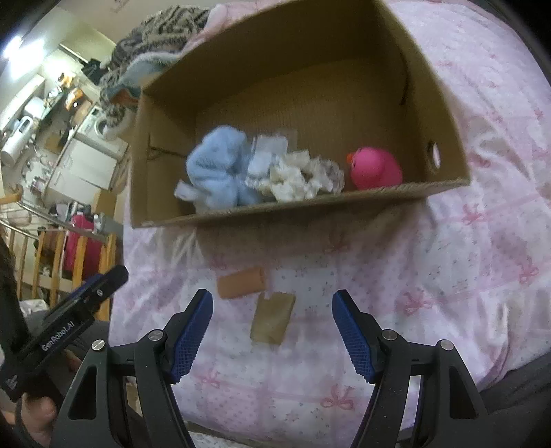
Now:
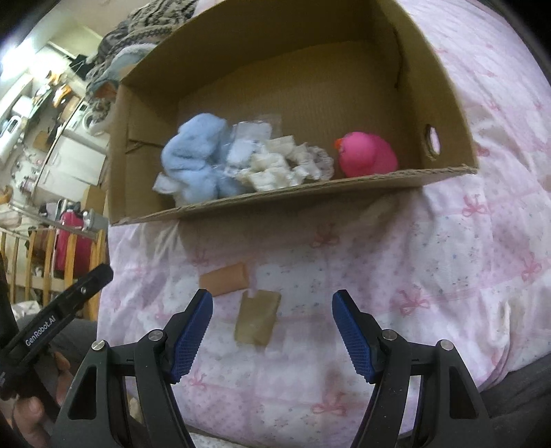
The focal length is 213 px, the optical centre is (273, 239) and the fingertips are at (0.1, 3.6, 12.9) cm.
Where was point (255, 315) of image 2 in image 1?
[270, 315]
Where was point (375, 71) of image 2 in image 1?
[383, 88]
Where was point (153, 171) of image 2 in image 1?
[172, 179]
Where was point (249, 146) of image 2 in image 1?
[267, 159]
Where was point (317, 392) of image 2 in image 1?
[327, 387]
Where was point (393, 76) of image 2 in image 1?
[399, 94]
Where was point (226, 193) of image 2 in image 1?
[246, 202]
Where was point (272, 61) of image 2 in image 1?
[288, 77]
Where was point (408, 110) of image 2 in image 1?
[413, 126]
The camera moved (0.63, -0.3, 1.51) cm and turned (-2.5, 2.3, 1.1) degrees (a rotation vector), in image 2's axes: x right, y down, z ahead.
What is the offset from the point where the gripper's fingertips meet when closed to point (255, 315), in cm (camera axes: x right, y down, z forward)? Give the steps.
Same point in image 1: (270, 315)
Lens distortion: small
With the camera's turn undone = (270, 315) rotated by (2.5, -2.3, -1.1) degrees = (263, 305)
Disparity in y = 305 − 315 = -10 px
Pixels from centre = 305 − 239 = 66 px
Depth = (focal length × move down − pixels from centre × move ahead) / disparity = (213 × (-0.3) − 66 × 1.51) / (-10) = (-63.9 − 99.66) / (-10) = -163.56 / (-10) = 16.4 cm
Right of the camera ≈ -1.5 cm
Down from the camera ≈ 6.2 cm
Offset = (right, down, depth) − fingertips = (-1.5, 6.2, 16.4) − (0.1, 3.6, 12.9) = (-1.6, 2.6, 3.5) cm
Would the fingertips close on that exact spot? no
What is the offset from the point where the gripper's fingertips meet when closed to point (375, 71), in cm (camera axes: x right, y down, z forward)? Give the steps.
Same point in image 1: (383, 88)
Lens distortion: too large to triangulate
Depth ≈ 13.9 cm
Right of the camera ≈ 9.8 cm
Down from the camera ≈ -16.2 cm
Offset = (right, down, depth) − fingertips = (9.8, -16.2, 13.9) − (0.1, 3.6, 12.9) = (9.7, -19.8, 1.0) cm
Would the fingertips close on that exact spot? no
